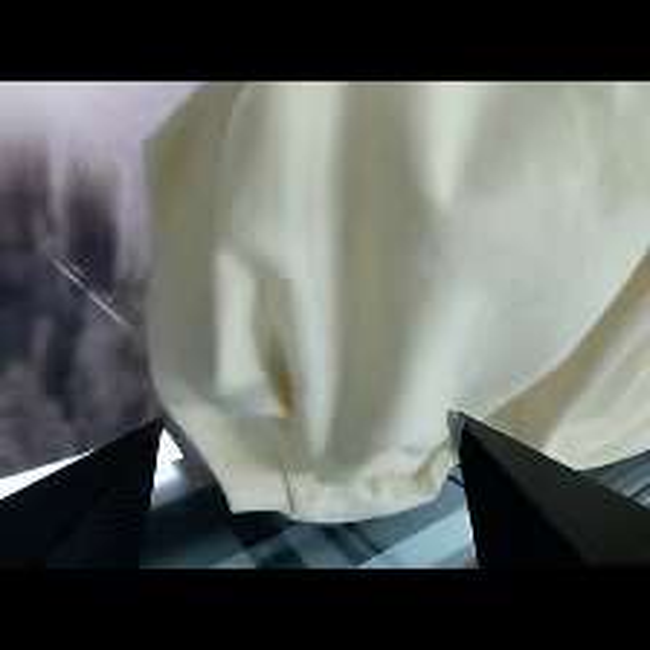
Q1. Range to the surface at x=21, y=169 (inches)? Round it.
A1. 8 inches

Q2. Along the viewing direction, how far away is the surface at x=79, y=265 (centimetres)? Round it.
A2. 22 centimetres

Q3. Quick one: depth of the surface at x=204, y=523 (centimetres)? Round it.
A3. 29 centimetres

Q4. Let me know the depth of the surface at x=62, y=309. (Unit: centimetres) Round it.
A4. 22 centimetres

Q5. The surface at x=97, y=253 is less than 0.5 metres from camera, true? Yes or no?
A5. yes

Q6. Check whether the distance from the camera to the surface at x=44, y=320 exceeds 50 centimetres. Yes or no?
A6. no

